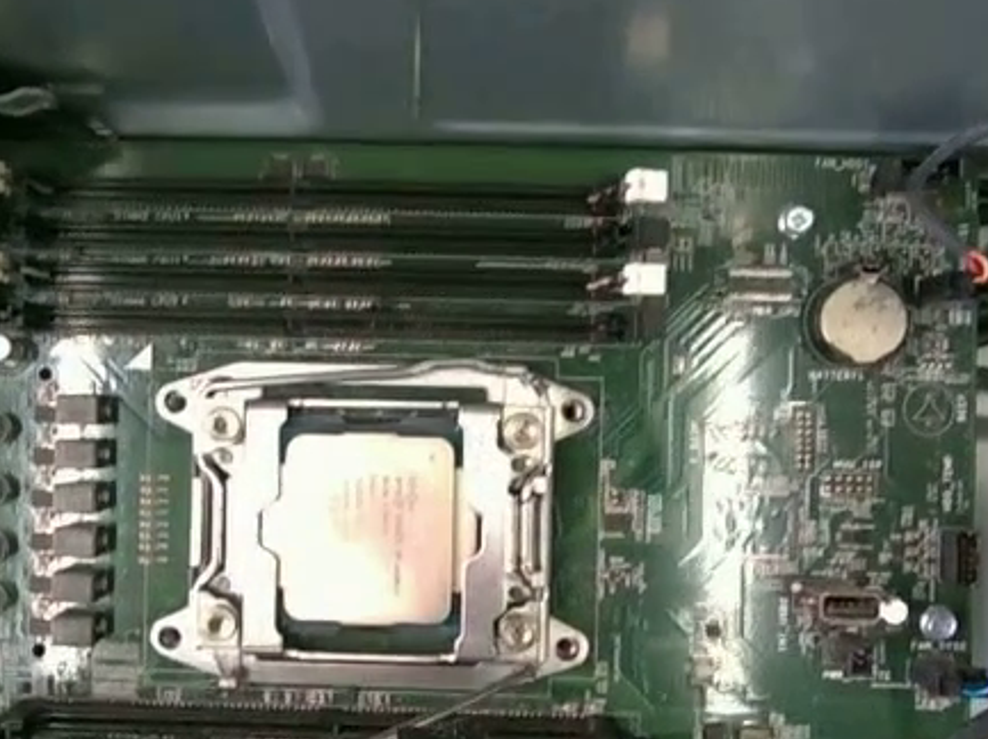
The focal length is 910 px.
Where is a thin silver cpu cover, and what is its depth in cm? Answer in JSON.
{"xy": [525, 530], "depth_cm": 20.8}
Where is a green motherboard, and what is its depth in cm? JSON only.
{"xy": [760, 539], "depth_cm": 21.3}
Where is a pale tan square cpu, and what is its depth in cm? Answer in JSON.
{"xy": [373, 534], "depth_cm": 20.6}
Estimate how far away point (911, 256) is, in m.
0.214
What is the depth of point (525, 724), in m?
0.209
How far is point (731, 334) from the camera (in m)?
0.214
